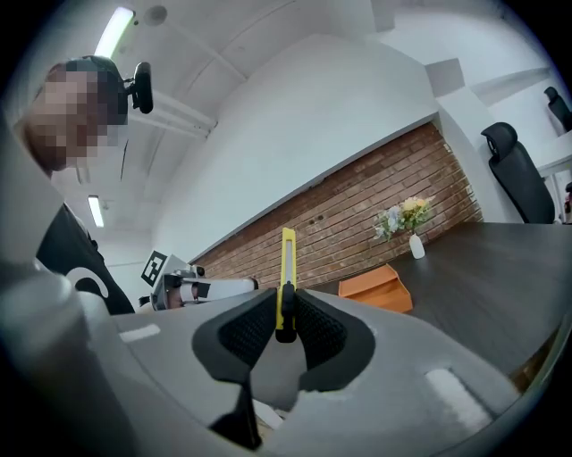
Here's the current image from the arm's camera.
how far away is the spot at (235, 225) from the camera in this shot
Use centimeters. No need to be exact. 112 cm
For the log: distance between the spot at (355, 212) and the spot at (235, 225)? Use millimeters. 935 mm
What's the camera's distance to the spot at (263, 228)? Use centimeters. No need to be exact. 114 cm
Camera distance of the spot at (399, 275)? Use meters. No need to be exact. 0.50 m
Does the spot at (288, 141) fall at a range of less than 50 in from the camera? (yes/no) yes
